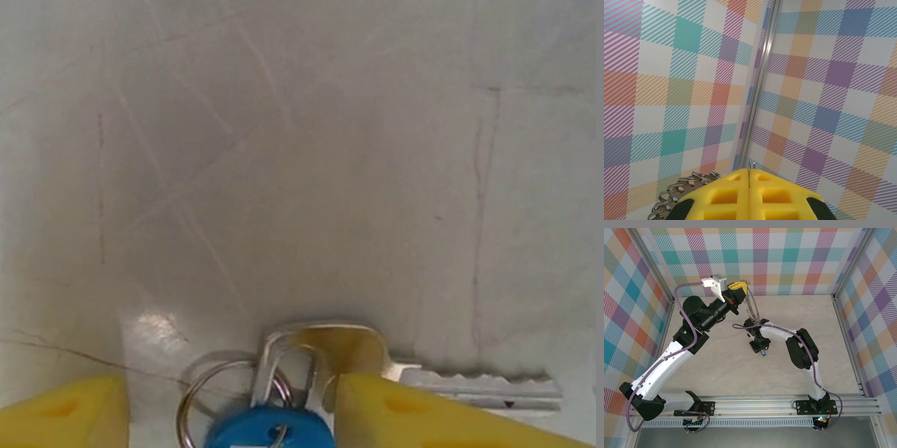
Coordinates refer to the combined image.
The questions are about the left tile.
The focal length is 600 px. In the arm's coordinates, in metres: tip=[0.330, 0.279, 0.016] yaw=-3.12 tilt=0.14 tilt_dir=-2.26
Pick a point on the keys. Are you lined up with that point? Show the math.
Keys: pixel (455, 384)
Going straight down, the gripper lands at: (228, 396)
Gap right in the picture ~ 0.037 m
Gap up in the picture ~ -0.001 m
Picture right, in the arm's axes = (cos(yaw), sin(yaw)) = (cos(-3.12), sin(-3.12)) = (-1.000, -0.022)
Picture up, in the arm's axes = (-sin(yaw), cos(yaw)) = (0.022, -1.000)
Move = gap right * picture right + gap up * picture up = 0.037 * (-1.000, -0.022) + (-0.001) * (0.022, -1.000) = (-0.037, 0.000) m
Goal = tip + move = (0.330, 0.279) + (-0.037, 0.000) = (0.293, 0.279) m
Distance to move = sqrt((-0.037)**2 + 0.000**2) = 0.037 m
Lined up (within 0.02 m)? 0.037 >= 0.02, so no
